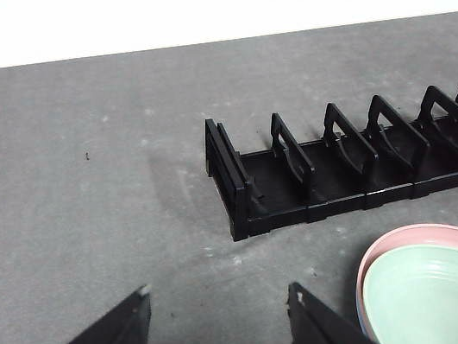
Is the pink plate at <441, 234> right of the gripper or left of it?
right
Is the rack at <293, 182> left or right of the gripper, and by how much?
right: 8.6 cm
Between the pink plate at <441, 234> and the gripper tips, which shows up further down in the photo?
the gripper tips
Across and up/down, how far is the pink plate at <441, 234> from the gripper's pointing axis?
right: 22.1 cm, down: 9.8 cm
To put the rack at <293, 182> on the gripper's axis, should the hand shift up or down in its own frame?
down
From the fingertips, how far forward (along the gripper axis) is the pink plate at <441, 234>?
~25.5 cm
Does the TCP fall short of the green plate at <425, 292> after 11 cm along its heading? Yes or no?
yes
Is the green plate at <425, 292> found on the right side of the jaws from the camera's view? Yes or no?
yes
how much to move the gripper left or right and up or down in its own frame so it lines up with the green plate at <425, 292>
right: 19.3 cm, down: 13.9 cm
